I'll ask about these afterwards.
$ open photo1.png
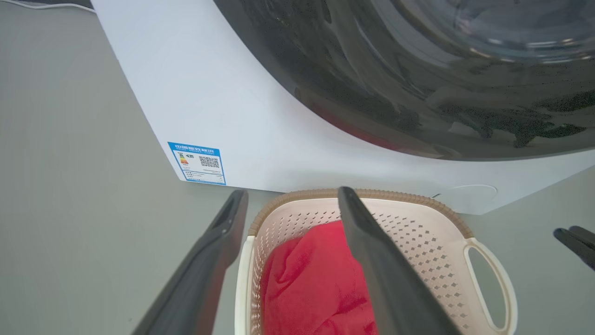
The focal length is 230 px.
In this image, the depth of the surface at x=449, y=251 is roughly 31.3 centimetres.
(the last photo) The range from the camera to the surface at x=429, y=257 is 33.9 centimetres.
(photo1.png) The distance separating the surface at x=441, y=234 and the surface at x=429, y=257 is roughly 4.2 centimetres.
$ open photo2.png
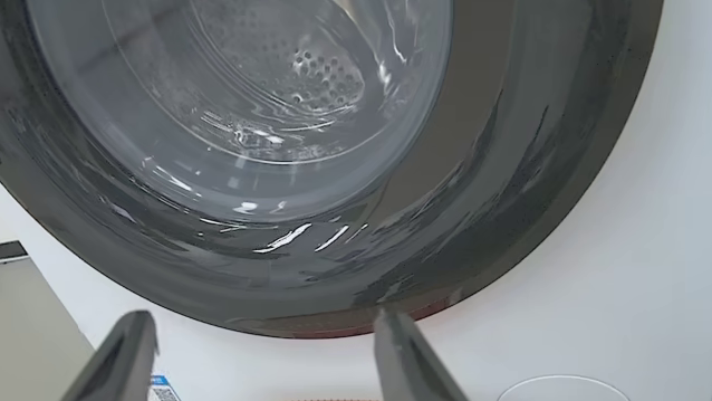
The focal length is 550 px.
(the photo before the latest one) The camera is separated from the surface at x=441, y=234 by 32.4 centimetres.
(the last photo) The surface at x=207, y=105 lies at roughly 46.0 centimetres from the camera.
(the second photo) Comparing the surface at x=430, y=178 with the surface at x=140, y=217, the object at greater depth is the surface at x=140, y=217.
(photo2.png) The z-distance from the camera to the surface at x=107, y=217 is 47.5 centimetres.
